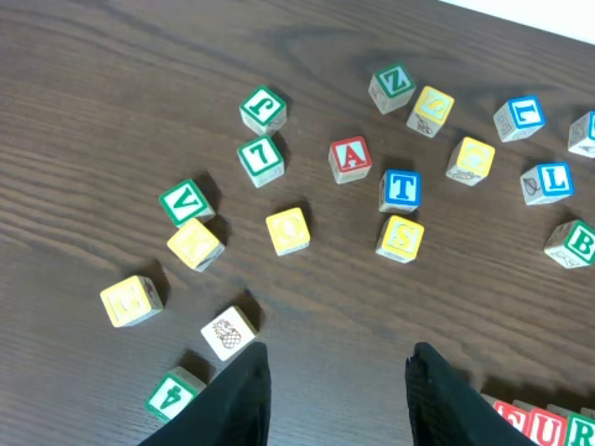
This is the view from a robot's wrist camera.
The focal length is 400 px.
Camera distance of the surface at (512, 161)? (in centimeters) 37.3
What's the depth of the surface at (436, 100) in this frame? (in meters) 0.353
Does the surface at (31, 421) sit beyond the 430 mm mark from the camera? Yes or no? No
